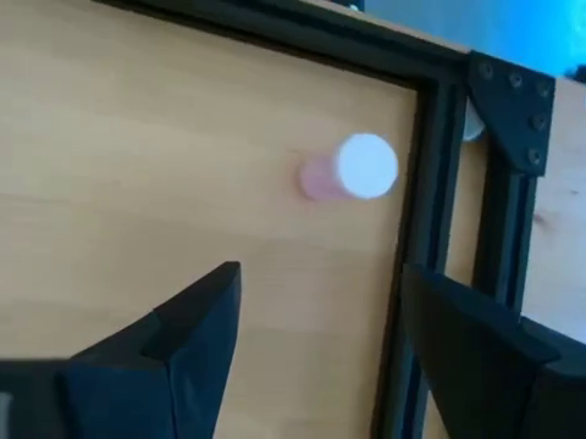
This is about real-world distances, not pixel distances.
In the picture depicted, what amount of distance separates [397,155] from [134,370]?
21.7cm

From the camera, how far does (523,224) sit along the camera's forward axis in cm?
24.0

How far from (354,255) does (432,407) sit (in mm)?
102

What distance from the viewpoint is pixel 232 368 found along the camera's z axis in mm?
208

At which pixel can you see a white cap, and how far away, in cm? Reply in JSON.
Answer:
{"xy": [349, 170], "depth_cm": 16.4}

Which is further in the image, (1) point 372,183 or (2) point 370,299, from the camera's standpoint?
(2) point 370,299

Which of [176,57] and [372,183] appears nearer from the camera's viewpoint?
[372,183]

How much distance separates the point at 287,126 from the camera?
0.223m

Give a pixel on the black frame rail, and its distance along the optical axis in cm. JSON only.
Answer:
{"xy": [421, 244], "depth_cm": 22.8}

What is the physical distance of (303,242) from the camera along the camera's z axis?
0.731 ft

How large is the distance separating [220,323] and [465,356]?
5.0 cm

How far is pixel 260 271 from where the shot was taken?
215 mm

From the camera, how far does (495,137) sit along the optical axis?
9.13 inches

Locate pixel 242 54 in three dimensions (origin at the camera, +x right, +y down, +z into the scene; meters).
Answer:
(-0.028, -0.091, 0.217)

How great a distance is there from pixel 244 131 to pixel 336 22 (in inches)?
3.09

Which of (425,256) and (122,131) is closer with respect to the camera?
(122,131)

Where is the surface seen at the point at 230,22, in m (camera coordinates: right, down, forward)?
(-0.033, -0.102, 0.202)

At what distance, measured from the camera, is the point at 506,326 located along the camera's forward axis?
0.071 meters

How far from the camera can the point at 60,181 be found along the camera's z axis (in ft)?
0.615
